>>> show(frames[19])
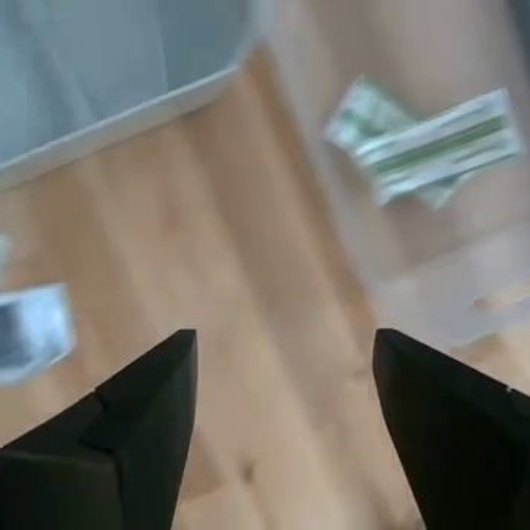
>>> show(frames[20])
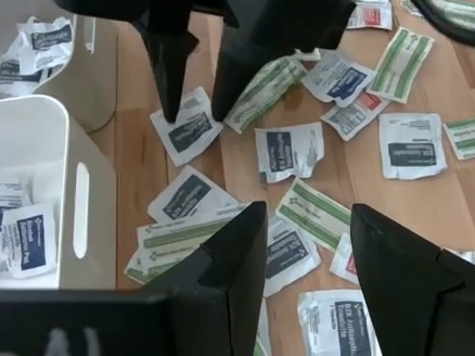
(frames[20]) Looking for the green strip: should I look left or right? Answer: Right
